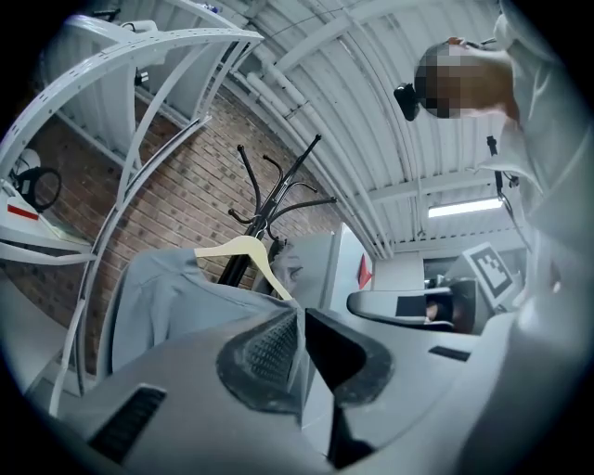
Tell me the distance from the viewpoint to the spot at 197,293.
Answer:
Its depth is about 24.2 centimeters.
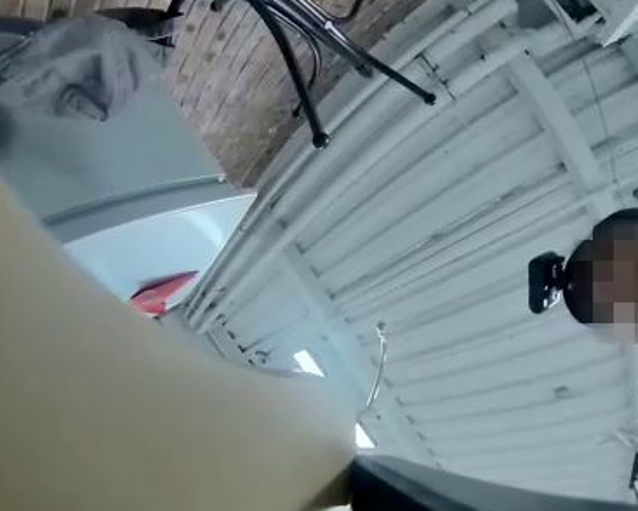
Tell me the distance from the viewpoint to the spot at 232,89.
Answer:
Its depth is about 98.6 centimeters.
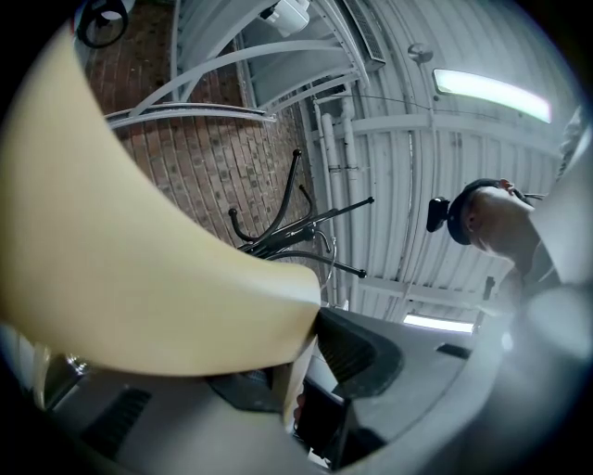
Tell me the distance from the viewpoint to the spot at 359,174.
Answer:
Its depth is about 143.0 centimeters.
